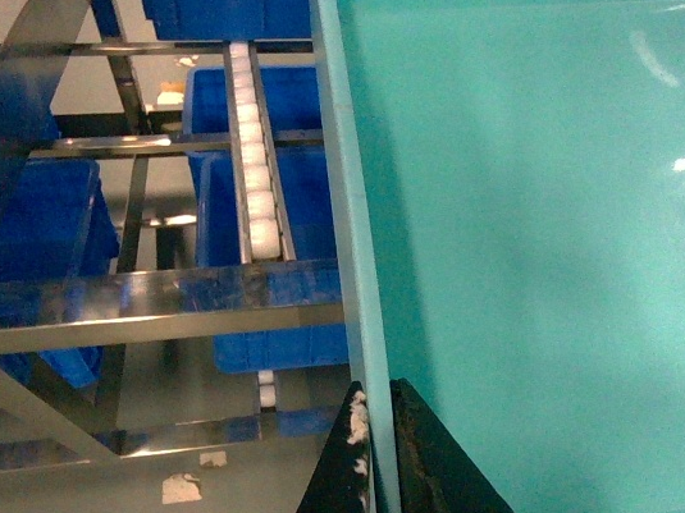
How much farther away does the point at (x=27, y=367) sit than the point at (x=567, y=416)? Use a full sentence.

The distance from the camera to the point at (x=27, y=367) minus the distance to the point at (x=567, y=416) comes out to 25.4 cm.

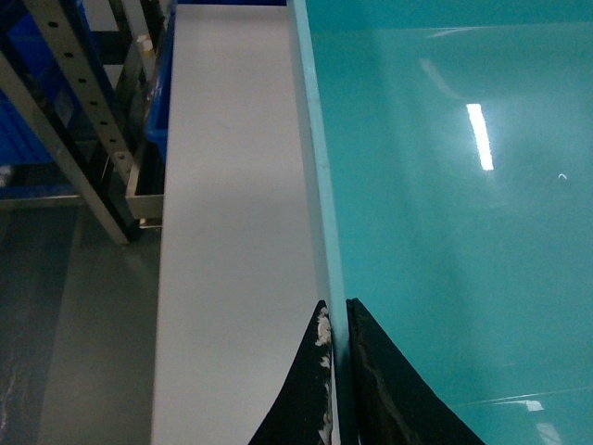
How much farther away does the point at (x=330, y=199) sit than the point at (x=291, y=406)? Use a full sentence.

The distance from the camera to the point at (x=330, y=199) minus the distance to the point at (x=291, y=406) comes out to 2.7 cm.

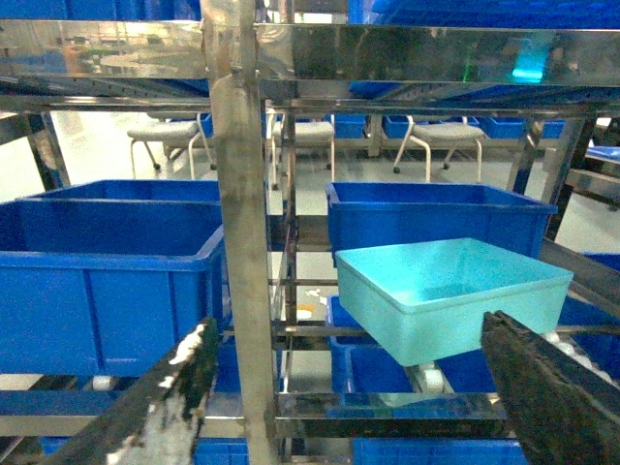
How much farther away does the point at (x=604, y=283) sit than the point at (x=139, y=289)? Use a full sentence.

The distance from the camera to the point at (x=604, y=283) minus the distance to the point at (x=139, y=289) comes out to 35.0 cm.

